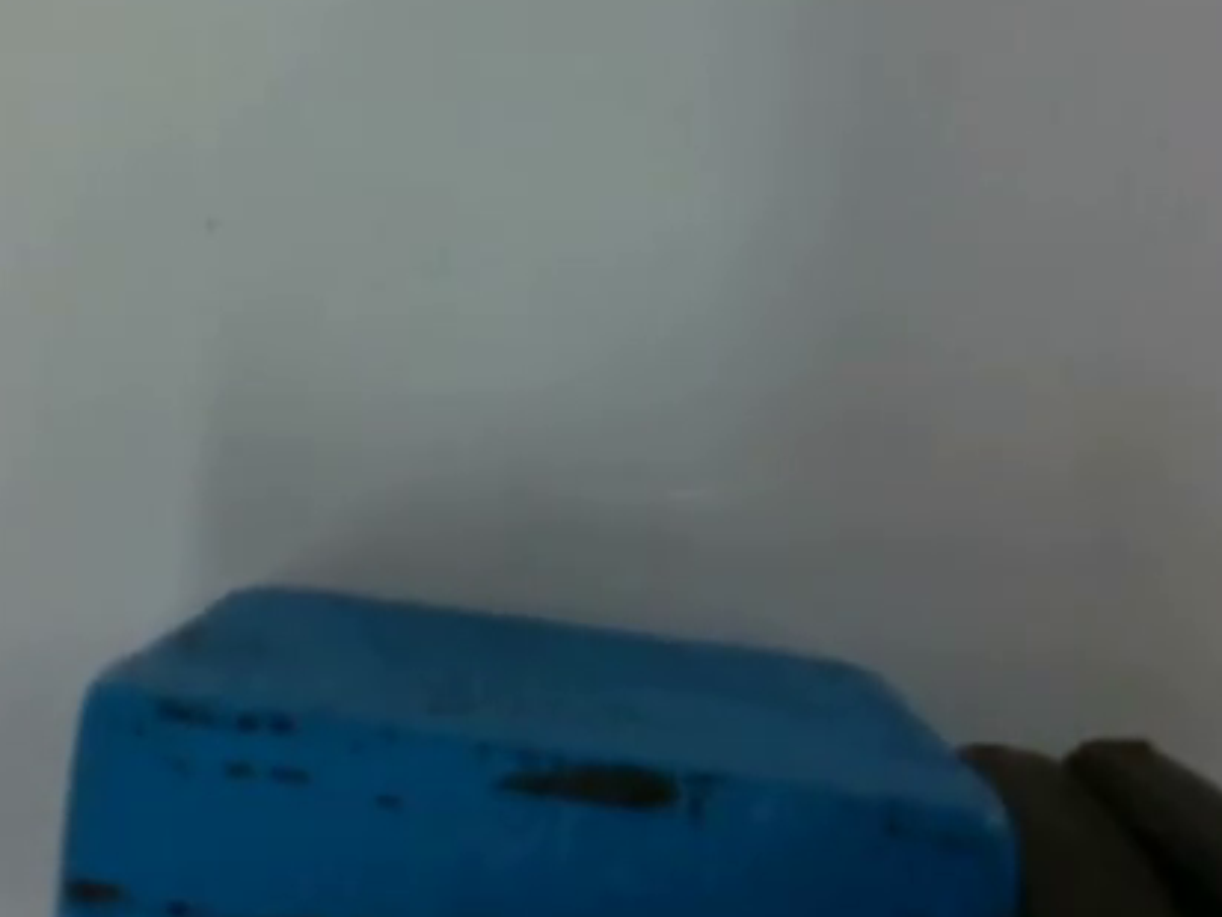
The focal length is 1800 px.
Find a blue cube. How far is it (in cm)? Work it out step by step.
Position in the image: (526, 844)
Endpoints: (66, 820), (1006, 820)
Size in pixels = 1006 − 66 = 940 px
Actual size ≈ 5.4 cm
Distance from the camera = focal length × actual size ÷ size in pixels = 1800 × 5.4 ÷ 940 = 10.3 cm
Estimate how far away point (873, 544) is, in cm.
15.4
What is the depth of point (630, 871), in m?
0.101
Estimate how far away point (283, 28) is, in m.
0.163
